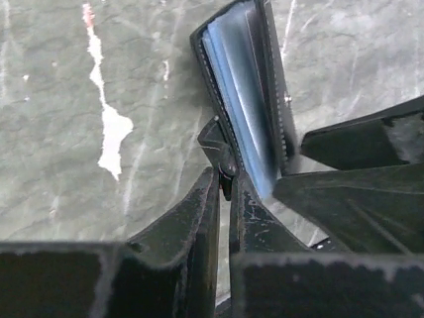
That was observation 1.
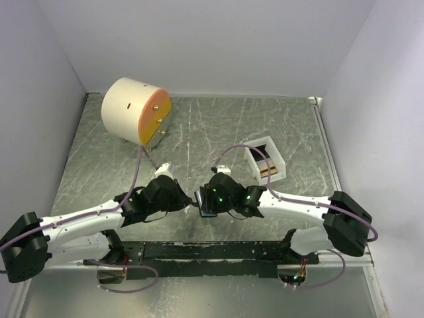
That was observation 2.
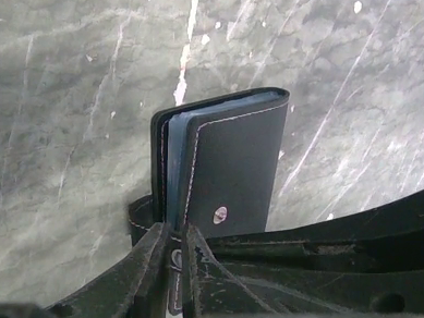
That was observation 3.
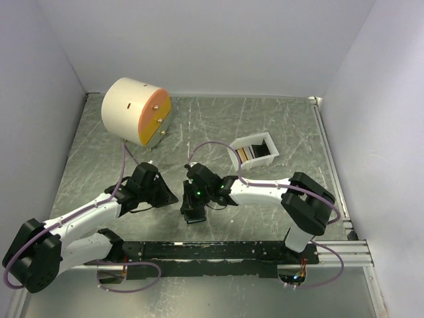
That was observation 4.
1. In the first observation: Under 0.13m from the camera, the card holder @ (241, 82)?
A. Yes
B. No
B
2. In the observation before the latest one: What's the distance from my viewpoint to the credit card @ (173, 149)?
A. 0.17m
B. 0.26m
A
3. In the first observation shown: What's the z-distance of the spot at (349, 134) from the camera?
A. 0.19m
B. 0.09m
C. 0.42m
A
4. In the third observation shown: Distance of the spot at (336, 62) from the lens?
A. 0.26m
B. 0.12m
A
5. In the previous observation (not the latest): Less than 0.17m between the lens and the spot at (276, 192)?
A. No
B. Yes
A
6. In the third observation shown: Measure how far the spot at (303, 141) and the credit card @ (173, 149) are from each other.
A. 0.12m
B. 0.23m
A
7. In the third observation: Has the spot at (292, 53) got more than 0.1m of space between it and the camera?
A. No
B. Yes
B
